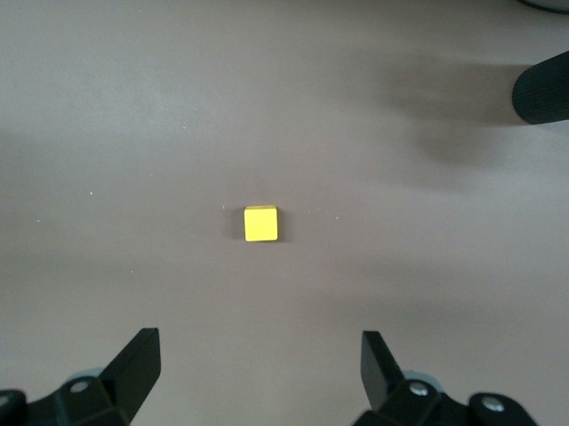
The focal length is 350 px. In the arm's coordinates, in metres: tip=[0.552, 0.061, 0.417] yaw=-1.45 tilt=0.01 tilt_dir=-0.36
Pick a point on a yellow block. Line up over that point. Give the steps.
Yellow block: at (261, 228)
Spot straight below the gripper: (275, 228)
Gap right in the image ≈ -0.021 m
Gap up in the image ≈ 0.001 m
Image right, in the arm's axes = (cos(yaw), sin(yaw)) = (cos(-1.45), sin(-1.45)) = (0.121, -0.993)
Image up, in the arm's axes = (-sin(yaw), cos(yaw)) = (0.993, 0.121)
Move = gap right · image right + gap up · image up = -0.021 · (0.121, -0.993) + 0.001 · (0.993, 0.121) = (-0.002, 0.021) m
Target = tip + move = (0.552, 0.061) + (-0.002, 0.021) = (0.550, 0.082) m
Distance to move = √((-0.002)² + 0.021²) = 0.021 m
Lined up to begin with (within 0.02 m)? 0.021 ≥ 0.02, so no
